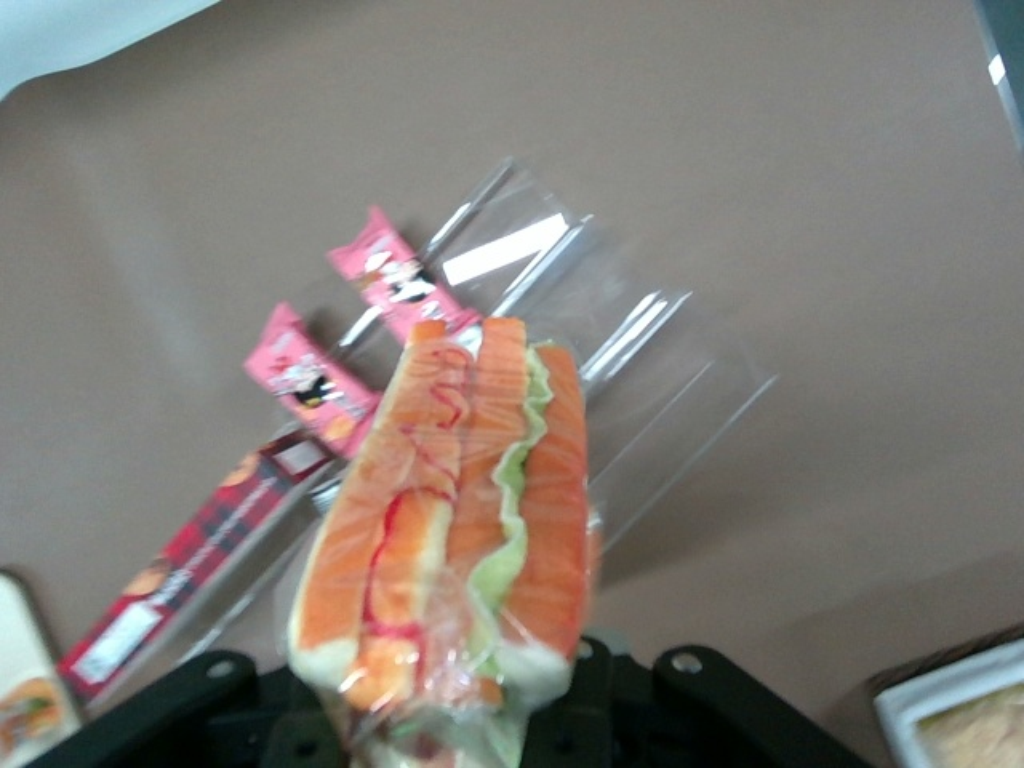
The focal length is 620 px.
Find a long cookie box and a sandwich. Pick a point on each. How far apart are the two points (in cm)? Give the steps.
Long cookie box: pixel (191, 576), depth ≈ 44.3 cm
Sandwich: pixel (456, 514), depth ≈ 11.0 cm
Difference across the image ≈ 25.4 cm
Depth difference = 44.3 - 11.0 = 33.3 cm
Straight-line distance = √(difference across the image² + depth difference²) = √(25.4² + 33.3²) = 41.9 cm
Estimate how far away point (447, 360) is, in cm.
15.6
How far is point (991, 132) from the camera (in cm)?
48.1
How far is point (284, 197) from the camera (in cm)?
53.0
